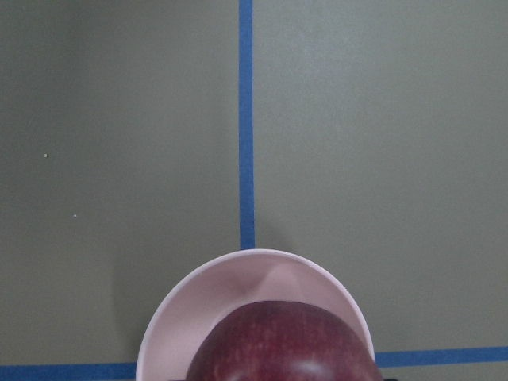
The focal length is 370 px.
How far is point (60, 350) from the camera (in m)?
0.223
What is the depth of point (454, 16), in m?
0.290
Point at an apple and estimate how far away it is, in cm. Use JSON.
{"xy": [268, 340], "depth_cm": 15.0}
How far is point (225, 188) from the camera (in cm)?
24.9
